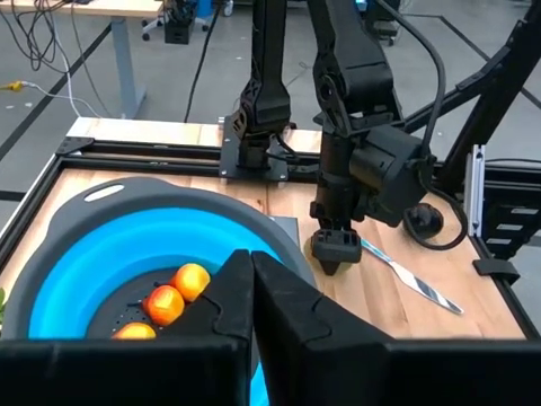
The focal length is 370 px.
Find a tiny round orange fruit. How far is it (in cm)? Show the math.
Position in the image: (163, 305)
Edges: (150, 316), (178, 293)
Size in pixels = √((178 − 150)² + (316 − 293)²) = 36 px
Physical size ≈ 2.9 cm
Distance from the camera = focal length × physical size / size in pixels = 370 × 2.9 / 36 = 29.8 cm
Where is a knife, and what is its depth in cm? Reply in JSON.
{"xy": [407, 276], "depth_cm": 53.3}
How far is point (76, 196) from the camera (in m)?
0.291
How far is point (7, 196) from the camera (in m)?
1.866
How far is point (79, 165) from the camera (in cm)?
69.3
